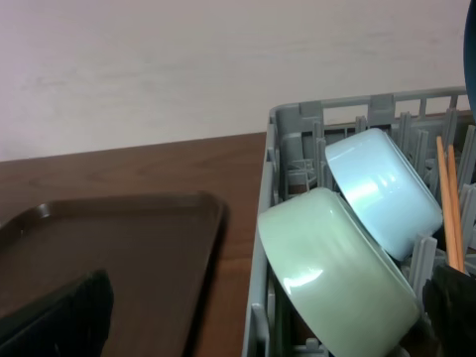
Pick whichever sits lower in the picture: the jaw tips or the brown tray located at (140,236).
The jaw tips
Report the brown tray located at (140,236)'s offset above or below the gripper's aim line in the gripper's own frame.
Down: 0.156 m
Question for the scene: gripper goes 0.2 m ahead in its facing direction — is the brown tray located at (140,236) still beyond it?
Yes
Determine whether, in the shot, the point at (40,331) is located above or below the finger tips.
Below
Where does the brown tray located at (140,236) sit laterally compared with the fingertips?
Left: 0.152 m
